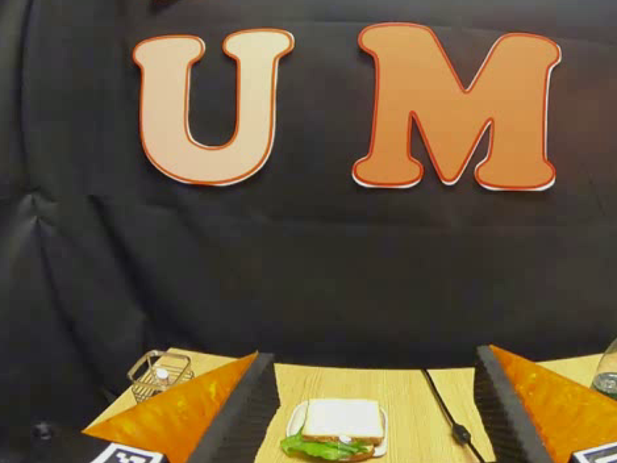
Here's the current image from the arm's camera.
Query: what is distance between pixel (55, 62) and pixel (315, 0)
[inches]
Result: 21.3 inches.
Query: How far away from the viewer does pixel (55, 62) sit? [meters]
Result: 0.677 meters.
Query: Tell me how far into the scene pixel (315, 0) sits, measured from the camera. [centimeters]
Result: 59.4 centimeters.
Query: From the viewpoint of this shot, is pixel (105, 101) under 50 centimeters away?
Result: No.
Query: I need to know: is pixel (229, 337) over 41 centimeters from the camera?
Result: Yes.
